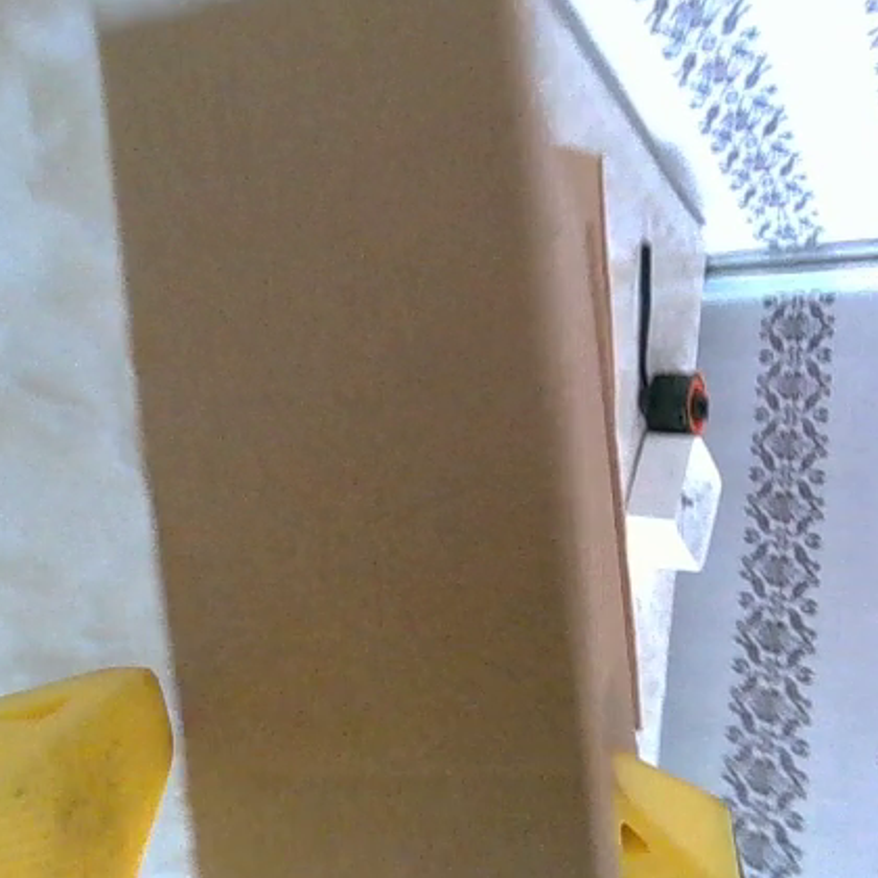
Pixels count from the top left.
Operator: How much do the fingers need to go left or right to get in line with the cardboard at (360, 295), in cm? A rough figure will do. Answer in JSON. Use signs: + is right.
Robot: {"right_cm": -2}
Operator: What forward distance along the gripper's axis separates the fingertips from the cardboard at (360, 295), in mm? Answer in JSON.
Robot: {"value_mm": 18}
